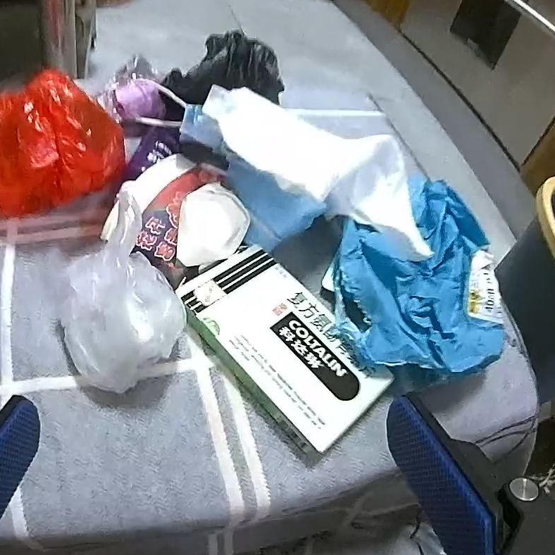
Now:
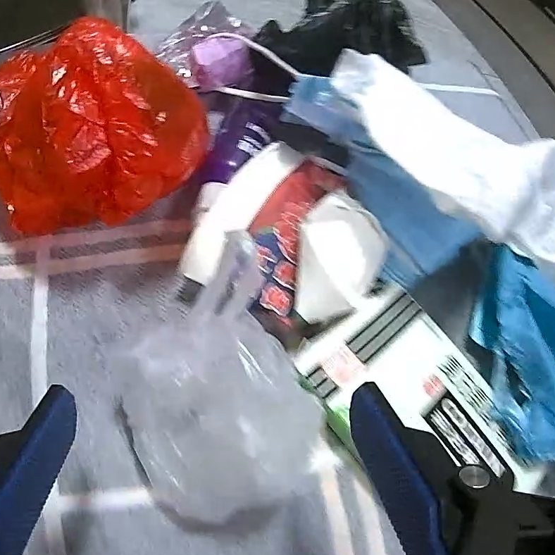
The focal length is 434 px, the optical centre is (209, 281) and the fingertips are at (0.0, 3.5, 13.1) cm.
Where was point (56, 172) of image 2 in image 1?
[24, 169]
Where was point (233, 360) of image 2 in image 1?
[125, 275]
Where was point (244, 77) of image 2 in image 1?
[158, 111]
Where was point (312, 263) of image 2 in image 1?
[186, 227]
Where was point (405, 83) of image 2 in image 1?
[268, 107]
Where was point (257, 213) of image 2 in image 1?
[154, 198]
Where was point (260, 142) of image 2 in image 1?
[163, 154]
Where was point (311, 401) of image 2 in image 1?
[178, 305]
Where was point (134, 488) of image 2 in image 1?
[65, 375]
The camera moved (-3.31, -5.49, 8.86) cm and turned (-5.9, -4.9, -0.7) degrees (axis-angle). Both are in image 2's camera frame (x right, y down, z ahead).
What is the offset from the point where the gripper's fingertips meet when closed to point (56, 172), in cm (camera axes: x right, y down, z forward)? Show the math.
In image 1: (24, 169)
Lens distortion: too large to triangulate
Depth by eye ≈ 15.9 cm
Right of the camera ≈ -6.0 cm
Down from the camera ≈ -4.3 cm
Offset = (right, down, depth) − fingertips = (-6.0, -4.3, 15.9) − (0.0, 3.5, 13.1) = (-6.0, -7.8, 2.8) cm
Would closing now pinch that exact spot? no
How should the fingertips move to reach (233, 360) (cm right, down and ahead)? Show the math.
In image 1: (125, 275)
Lens distortion: small
Corrected for the turn = (125, 275) rotated by (5.9, 4.9, 0.7) degrees = (163, 230)
Parallax in y = 230 − 360 = -130 px
Pixels from centre = 230 − 281 = -51 px
Depth = (focal length × move down − pixels from centre × move ahead) / parallax = (434 × (-5.49) − (-51) × 8.86) / (-130) = (-2382.66 − (-451.86)) / (-130) = -1930.8 / (-130) = 14.9 cm
Right of the camera = (x − centre x) × depth / focal length = (233 − 209) × 14.9 / 434 = 0.8 cm
Down from the camera = (y − centre y) × depth / focal length = (360 − 281) × 14.9 / 434 = 2.7 cm
Offset = (right, down, depth) − fingertips = (0.8, 2.7, 14.9) − (0.0, 3.5, 13.1) = (0.8, -0.8, 1.8) cm
Would closing now pinch that exact spot? no
